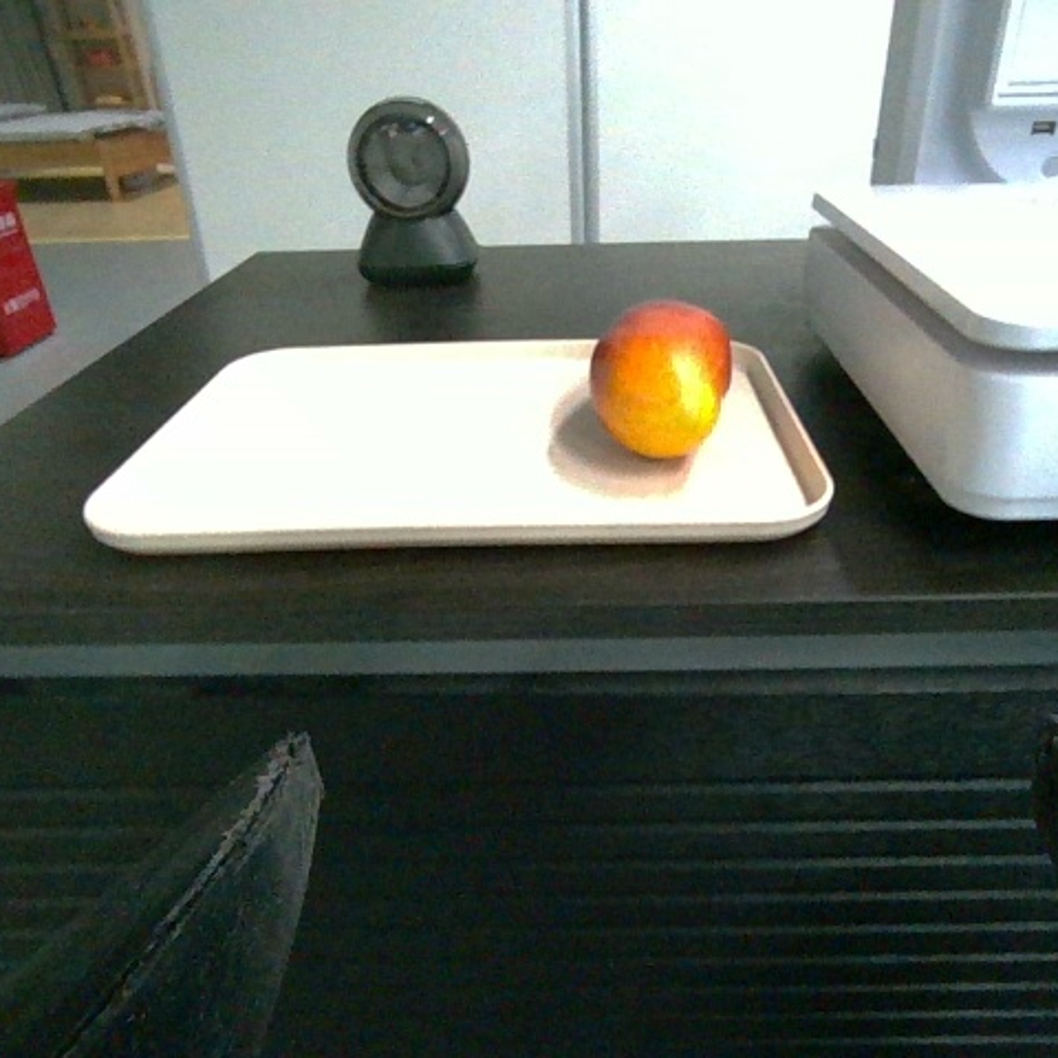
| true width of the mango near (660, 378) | 61 mm |
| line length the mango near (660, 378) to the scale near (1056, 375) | 150 mm |
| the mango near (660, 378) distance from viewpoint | 376 mm |
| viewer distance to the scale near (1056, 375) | 296 mm |
